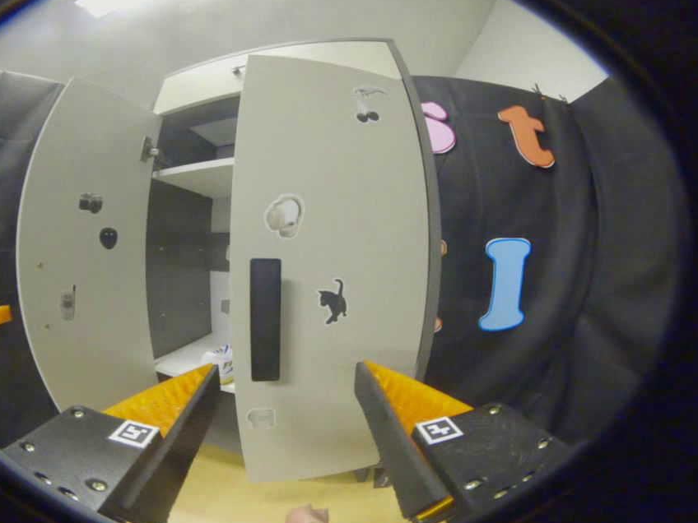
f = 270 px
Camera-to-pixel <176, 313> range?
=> 50.8 centimeters
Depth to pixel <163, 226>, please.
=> 45.0 centimeters
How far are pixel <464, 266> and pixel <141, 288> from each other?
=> 81.1 centimeters
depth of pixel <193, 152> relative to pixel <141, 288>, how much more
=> 12.8 centimeters
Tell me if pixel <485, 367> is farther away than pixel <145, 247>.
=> yes
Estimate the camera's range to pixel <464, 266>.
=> 73.3 centimeters
